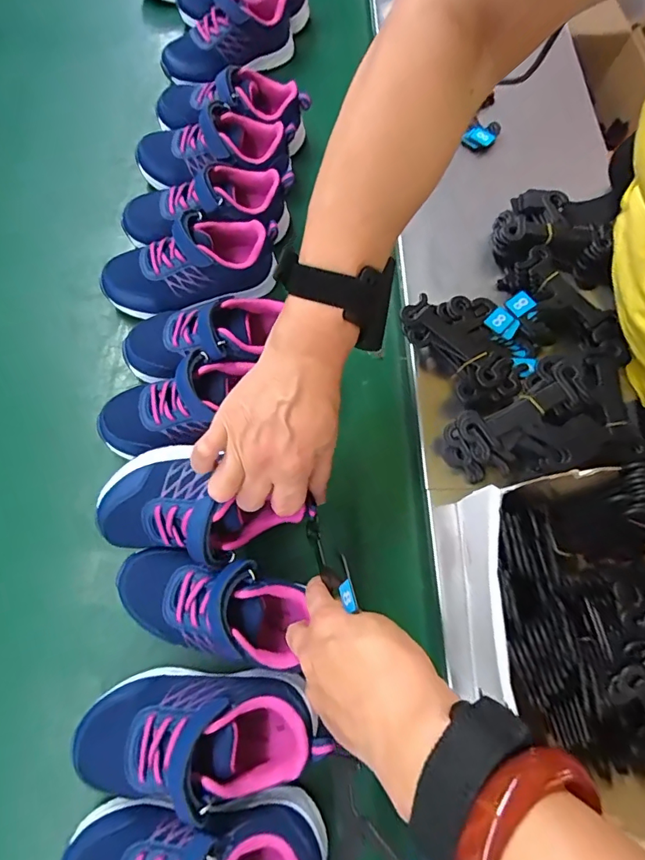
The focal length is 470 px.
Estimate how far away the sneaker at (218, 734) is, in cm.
31.9
